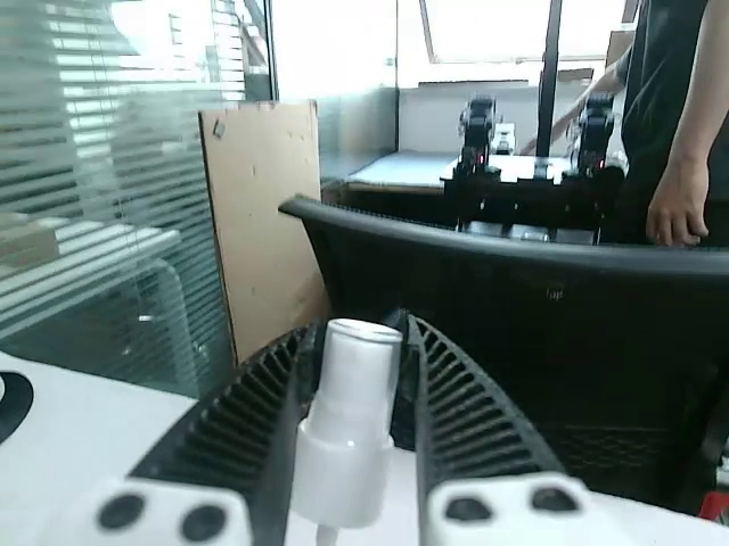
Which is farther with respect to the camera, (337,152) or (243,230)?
(337,152)

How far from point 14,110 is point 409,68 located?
169.7cm

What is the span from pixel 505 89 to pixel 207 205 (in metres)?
1.481

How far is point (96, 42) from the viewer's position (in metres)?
0.816

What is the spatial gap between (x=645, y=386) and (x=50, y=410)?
0.627 m

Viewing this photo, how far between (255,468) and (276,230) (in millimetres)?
1198

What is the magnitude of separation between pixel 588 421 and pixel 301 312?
98.5 centimetres

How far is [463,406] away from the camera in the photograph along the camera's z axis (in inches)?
4.06

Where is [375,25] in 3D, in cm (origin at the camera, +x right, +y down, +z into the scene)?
(-1.5, -84.6, 175.4)

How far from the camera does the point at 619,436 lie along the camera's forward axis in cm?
54.3

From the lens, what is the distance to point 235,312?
115.4cm

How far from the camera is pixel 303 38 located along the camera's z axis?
1338mm

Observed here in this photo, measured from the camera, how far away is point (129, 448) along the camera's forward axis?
0.505 meters

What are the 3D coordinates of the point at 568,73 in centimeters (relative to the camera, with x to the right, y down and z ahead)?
(73.5, -78.0, 200.3)

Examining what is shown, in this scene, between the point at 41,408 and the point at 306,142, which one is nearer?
the point at 41,408

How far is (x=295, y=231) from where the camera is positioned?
4.411 feet

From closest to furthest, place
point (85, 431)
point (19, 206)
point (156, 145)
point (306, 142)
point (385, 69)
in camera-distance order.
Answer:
point (85, 431)
point (19, 206)
point (156, 145)
point (306, 142)
point (385, 69)

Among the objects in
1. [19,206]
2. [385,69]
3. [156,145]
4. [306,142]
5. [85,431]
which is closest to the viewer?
[85,431]

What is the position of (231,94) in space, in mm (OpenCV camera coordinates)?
(-323, -391, 1124)

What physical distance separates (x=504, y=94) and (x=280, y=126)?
1.223 meters

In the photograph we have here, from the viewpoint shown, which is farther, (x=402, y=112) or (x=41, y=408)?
(x=402, y=112)

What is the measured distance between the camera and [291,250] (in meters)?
1.331

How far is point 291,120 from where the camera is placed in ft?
4.174
